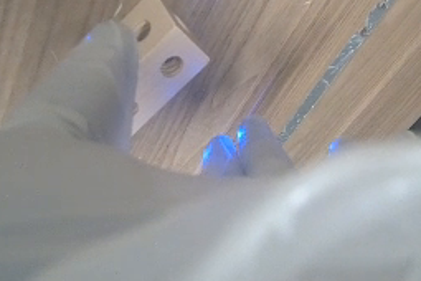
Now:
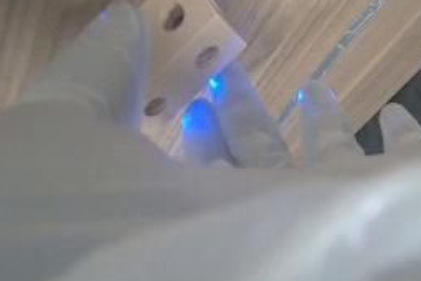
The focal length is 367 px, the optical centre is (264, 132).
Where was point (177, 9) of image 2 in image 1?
[147, 24]
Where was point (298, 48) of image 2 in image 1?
[279, 79]
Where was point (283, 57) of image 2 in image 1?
[264, 85]
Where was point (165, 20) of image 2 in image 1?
[137, 34]
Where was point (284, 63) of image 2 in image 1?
[267, 92]
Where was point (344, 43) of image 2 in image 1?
[328, 78]
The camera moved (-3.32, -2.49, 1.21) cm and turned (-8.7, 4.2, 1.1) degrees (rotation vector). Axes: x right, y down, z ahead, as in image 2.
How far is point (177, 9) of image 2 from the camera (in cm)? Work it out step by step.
Same point in image 1: (147, 24)
Lens distortion: small, but non-square pixels can throw off triangulation
Depth by eye ≈ 14.5 cm
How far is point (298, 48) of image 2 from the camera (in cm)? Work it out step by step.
Same point in image 1: (279, 79)
Lens distortion: small, but non-square pixels can throw off triangulation
Depth by eye ≈ 25.8 cm
